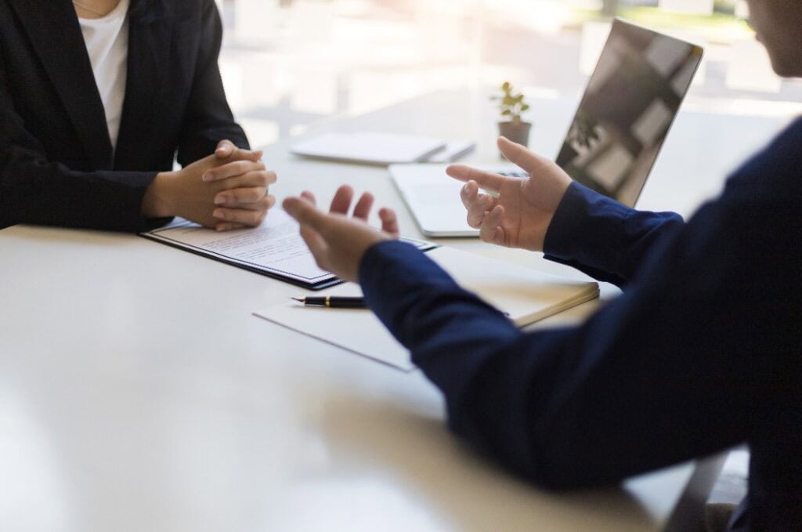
1. Camera-wise, the black pen or the open laptop at (592, 134), which is closer?
The black pen
2. Depth of point (763, 363) from the viewer (feet)? Roughly is fine.
3 ft
3. So is the document on clipboard further from the camera than 3 ft, would you say?
Yes
